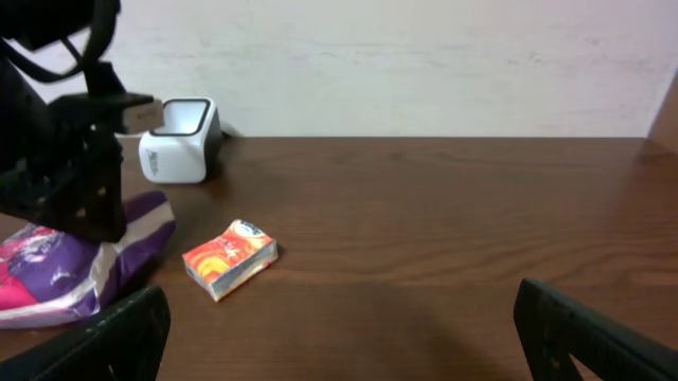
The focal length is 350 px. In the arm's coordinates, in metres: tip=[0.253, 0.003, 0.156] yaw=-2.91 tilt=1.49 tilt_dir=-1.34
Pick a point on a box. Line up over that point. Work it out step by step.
Box: at (229, 258)
Going straight down, the gripper lands: below the image
Offset right in the image ≈ -0.097 m
Offset up in the image ≈ 0.168 m
Image right, in the arm's axes = (cos(yaw), sin(yaw)) = (cos(-2.91), sin(-2.91)) = (-0.973, -0.230)
Image up, in the arm's axes = (-sin(yaw), cos(yaw)) = (0.230, -0.973)
Move = offset right × image right + offset up × image up = -0.097 × (-0.973, -0.230) + 0.168 × (0.230, -0.973) = (0.133, -0.141) m
Target = tip + move = (0.253, 0.003) + (0.133, -0.141) = (0.386, -0.138) m
Length of the move = √(0.133² + (-0.141)²) = 0.194 m
Already lined up (within 0.02 m)? 0.194 ≥ 0.02, so no
